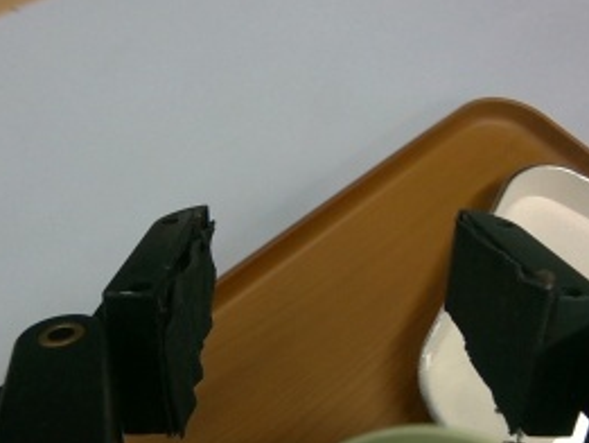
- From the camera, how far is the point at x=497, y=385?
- 8.3 cm
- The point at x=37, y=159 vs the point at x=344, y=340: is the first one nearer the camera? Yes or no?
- no
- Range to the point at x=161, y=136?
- 26.0 cm
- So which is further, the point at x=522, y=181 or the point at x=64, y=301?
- the point at x=522, y=181
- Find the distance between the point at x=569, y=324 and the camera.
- 7.1 cm
